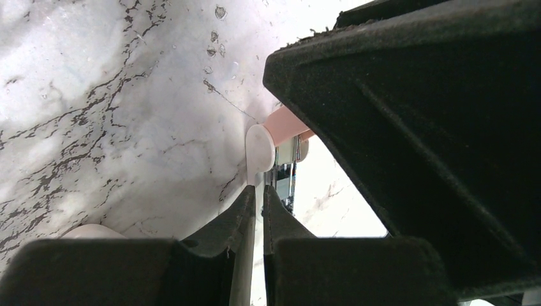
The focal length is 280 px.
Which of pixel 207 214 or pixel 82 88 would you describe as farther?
pixel 207 214

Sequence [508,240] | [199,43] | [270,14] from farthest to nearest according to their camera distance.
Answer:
1. [270,14]
2. [199,43]
3. [508,240]

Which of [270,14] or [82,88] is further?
[270,14]

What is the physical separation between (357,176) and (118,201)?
0.105 meters

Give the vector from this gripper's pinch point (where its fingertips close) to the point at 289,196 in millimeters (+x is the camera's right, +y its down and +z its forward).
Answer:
(17, 5, 14)

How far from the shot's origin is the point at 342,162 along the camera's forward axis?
0.083 meters

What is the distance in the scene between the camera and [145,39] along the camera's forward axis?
11.5 centimetres

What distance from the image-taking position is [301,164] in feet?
0.632

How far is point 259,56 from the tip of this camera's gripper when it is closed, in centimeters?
7.4

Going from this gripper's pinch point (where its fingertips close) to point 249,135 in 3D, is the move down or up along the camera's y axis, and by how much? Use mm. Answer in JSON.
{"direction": "up", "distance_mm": 30}

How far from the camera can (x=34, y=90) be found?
0.319 feet

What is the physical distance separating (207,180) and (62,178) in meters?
0.063

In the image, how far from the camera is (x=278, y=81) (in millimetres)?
90

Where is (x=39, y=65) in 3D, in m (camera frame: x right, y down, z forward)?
(-0.083, -0.032, 0.097)

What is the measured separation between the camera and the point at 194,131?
13.8 cm

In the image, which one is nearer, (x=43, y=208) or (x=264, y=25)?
(x=43, y=208)

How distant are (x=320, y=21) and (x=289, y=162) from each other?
9.5 centimetres

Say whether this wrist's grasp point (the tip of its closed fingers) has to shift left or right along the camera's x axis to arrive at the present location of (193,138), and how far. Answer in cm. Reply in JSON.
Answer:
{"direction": "left", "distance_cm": 3.3}

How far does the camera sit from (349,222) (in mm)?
250

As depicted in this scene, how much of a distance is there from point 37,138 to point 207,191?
3.00 inches

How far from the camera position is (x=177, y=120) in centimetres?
13.2

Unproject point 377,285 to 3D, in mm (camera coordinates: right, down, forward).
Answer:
(12, 14, 31)

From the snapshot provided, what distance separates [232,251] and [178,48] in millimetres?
99

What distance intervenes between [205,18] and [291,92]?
7.1 centimetres

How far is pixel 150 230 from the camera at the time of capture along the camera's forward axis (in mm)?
136

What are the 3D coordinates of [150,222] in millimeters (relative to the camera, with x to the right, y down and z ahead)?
(-60, 32, 135)

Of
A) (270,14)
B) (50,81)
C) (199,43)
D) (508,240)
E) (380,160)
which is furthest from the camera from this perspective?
(270,14)
